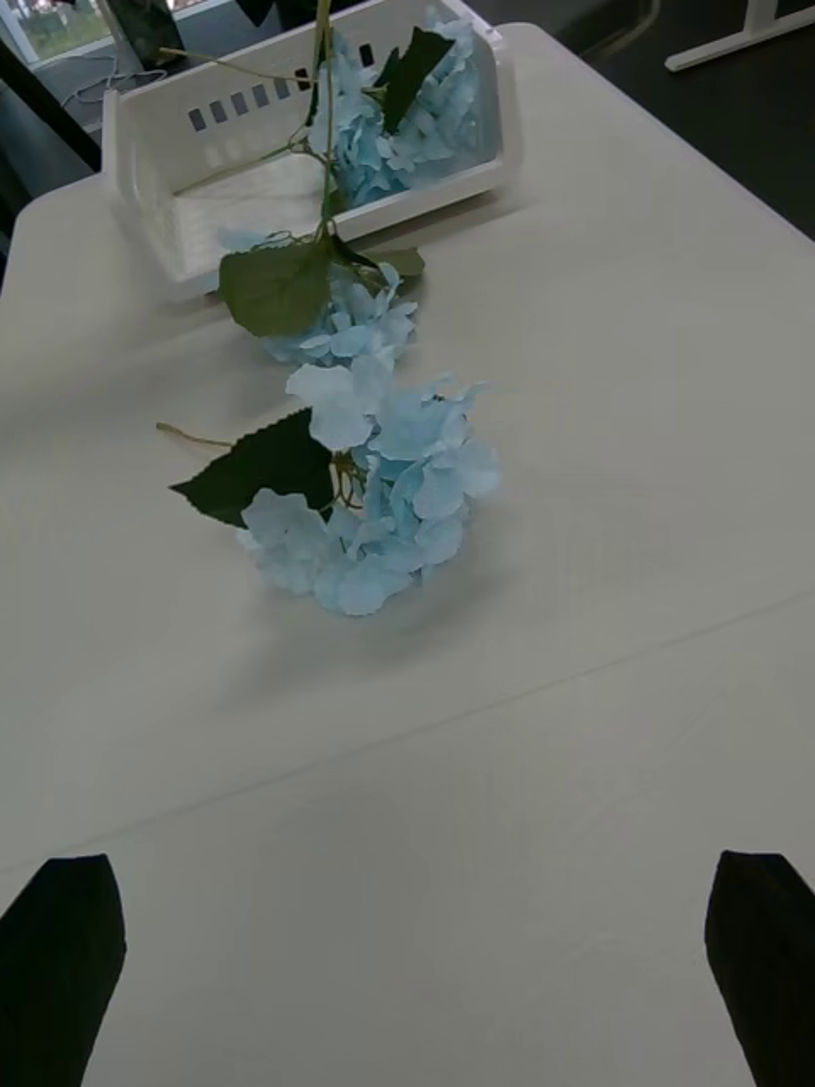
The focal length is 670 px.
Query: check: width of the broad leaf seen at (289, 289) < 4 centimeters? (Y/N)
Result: N
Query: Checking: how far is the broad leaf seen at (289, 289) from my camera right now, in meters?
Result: 0.532 meters
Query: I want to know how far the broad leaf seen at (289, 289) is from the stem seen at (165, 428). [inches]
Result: 6.0 inches
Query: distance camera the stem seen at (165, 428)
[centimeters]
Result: 55.5 centimeters
